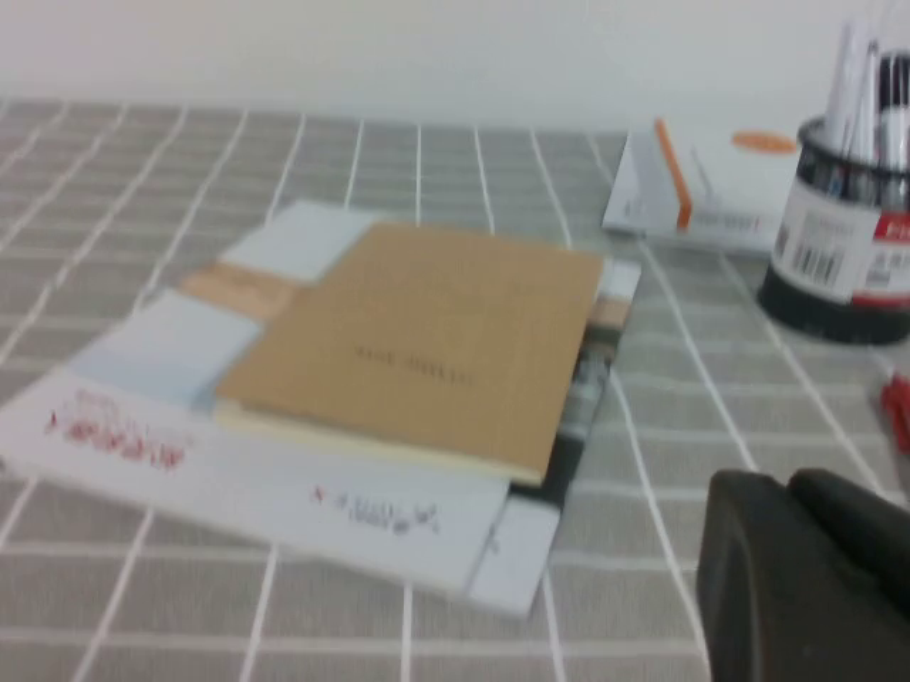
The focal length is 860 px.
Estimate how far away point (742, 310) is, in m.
0.489
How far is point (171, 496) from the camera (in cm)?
33.0
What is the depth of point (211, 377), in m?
0.397
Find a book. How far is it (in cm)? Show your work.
Position in the image: (431, 351)
Edge pixels: (274, 320), (572, 369)
Size in pixels = sqrt((572 - 274)^2 + (369 - 320)^2) = 302 px
Physical size: about 14.6 cm
Distance from the camera = focal length * physical size / size in pixels = 860 * 14.6 / 302 = 41.6 cm
